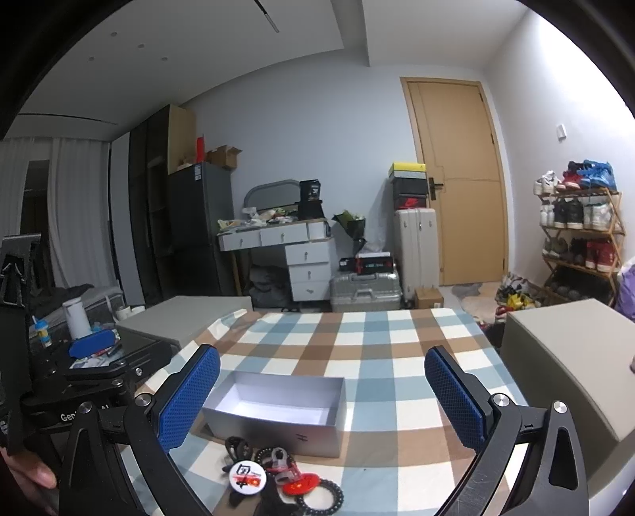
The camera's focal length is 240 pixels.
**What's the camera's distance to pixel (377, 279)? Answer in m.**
1.568m

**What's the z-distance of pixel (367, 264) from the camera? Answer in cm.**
158.9cm

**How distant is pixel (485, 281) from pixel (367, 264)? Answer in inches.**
56.4in

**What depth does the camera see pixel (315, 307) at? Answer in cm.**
201.5cm

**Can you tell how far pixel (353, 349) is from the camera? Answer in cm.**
51.3cm

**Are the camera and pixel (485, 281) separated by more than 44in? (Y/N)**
Y

